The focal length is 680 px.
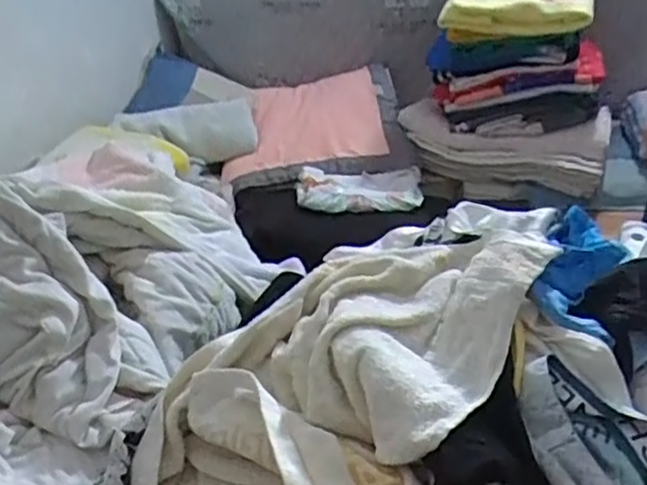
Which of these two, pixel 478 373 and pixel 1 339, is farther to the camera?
pixel 1 339

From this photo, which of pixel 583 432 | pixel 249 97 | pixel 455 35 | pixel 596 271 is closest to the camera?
pixel 583 432

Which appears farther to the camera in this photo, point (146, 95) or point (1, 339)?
point (146, 95)

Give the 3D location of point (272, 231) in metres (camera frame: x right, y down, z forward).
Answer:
(-0.106, -0.023, 1.421)

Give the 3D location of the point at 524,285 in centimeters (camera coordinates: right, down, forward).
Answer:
(19.7, 4.2, 66.6)

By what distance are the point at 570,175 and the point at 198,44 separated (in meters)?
1.02

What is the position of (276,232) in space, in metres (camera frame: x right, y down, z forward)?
(-0.099, -0.021, 1.418)

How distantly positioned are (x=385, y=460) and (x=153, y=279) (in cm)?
45.6

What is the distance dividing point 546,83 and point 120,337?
1108 mm

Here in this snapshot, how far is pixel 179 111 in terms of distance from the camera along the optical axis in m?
1.56

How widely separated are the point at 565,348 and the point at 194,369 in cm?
38.2

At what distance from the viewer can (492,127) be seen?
57.93 inches

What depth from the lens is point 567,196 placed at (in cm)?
149.2

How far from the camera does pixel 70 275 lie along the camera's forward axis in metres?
0.80

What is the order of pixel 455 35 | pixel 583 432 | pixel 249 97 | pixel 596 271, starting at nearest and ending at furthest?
pixel 583 432, pixel 596 271, pixel 455 35, pixel 249 97

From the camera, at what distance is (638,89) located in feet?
5.37

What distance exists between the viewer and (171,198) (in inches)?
42.98

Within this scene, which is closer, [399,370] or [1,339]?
[399,370]

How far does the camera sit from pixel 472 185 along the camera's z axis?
153.0 centimetres

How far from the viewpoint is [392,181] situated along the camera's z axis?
4.719 feet

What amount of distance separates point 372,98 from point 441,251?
2.775 feet

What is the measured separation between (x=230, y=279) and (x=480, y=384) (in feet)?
1.53

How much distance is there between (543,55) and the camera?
1.45 metres
